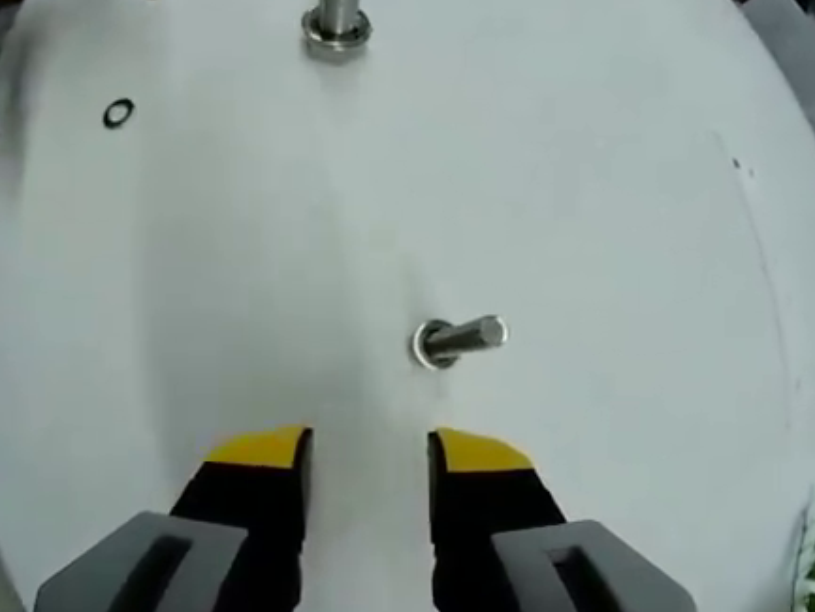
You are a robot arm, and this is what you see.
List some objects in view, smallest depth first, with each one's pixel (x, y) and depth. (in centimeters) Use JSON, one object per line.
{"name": "silver metal bolt", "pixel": [437, 343], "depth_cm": 13.8}
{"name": "small black ring", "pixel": [121, 110], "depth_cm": 17.3}

